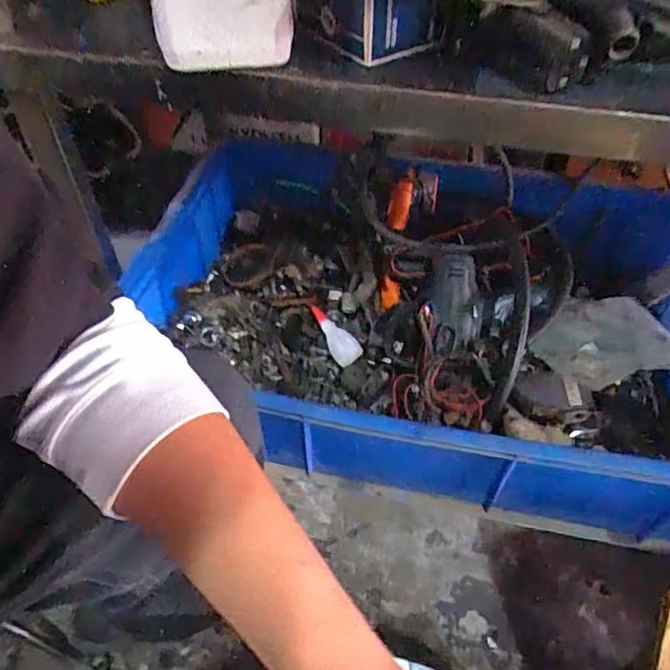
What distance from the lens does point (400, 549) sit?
2.621 ft

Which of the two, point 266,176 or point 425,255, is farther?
point 266,176

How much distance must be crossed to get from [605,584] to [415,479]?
0.366 m

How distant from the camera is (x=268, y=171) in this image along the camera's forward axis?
2.522 feet

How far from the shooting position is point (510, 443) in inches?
20.30

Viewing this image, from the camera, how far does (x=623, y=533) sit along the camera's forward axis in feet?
2.023

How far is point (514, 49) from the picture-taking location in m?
0.494

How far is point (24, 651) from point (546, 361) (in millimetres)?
712

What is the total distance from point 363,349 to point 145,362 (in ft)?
1.449

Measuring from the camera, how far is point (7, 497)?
384 millimetres

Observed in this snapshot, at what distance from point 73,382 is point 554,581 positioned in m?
0.738

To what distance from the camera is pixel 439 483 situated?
61.6cm

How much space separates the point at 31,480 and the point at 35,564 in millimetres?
57

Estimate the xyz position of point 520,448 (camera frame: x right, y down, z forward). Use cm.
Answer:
(16.9, 10.3, 51.6)

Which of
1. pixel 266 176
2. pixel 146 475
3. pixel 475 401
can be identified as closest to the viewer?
pixel 146 475

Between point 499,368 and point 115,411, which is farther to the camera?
point 499,368

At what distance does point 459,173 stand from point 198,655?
72.4 centimetres

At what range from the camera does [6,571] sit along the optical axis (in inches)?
14.96

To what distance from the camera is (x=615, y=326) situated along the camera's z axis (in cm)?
62.6

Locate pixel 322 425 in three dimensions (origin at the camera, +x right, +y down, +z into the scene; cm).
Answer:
(-1.2, 8.9, 55.3)

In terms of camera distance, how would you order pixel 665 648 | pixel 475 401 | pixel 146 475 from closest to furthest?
pixel 146 475
pixel 665 648
pixel 475 401

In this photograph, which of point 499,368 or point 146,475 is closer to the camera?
point 146,475

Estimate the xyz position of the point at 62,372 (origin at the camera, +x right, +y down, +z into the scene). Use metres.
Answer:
(-0.144, 0.020, 0.300)
